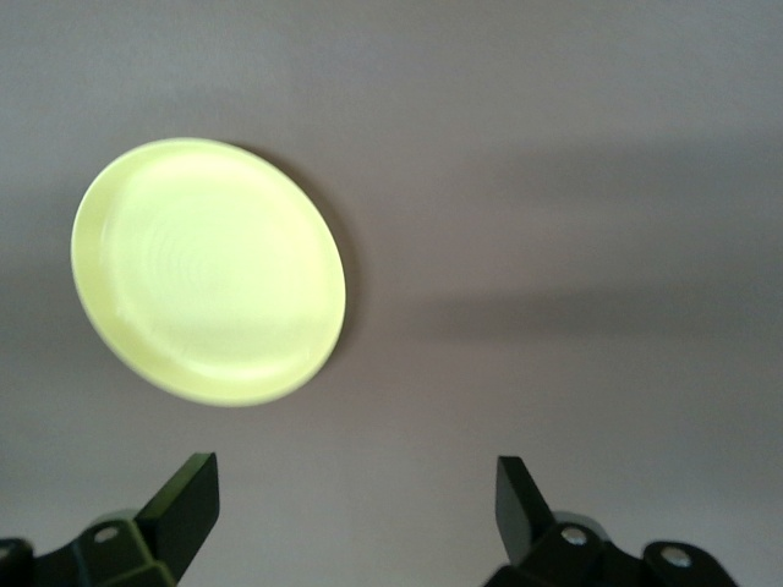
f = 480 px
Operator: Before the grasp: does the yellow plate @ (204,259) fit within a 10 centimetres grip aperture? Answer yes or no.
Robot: no
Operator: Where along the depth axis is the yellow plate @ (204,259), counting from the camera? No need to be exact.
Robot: 33 centimetres
